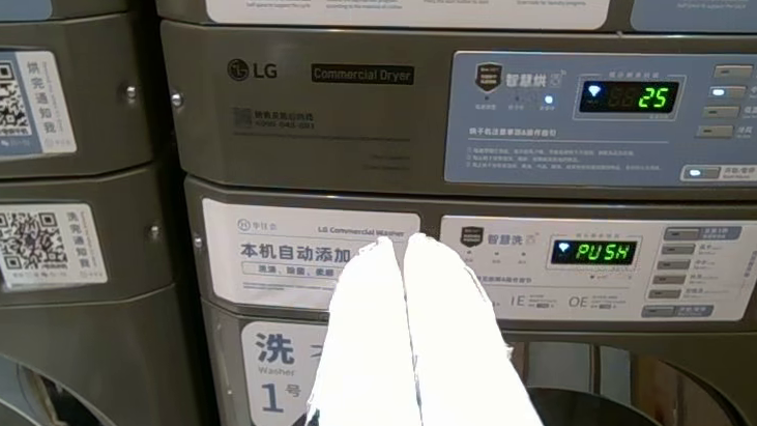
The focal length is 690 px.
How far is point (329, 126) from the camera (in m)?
0.535
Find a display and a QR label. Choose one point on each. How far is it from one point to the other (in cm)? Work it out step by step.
Display: pixel (607, 95), depth ~ 50.5 cm
QR label: pixel (40, 233), depth ~ 62.4 cm
Offset in the image plane ~ 48.3 cm
Depth offset = 62.4 - 50.5 = 11.9 cm
Total distance = sqrt(offset in the image plane**2 + depth offset**2) = sqrt(48.3**2 + 11.9**2) = 49.7 cm
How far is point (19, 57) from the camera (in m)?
0.533
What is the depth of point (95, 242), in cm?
63.3
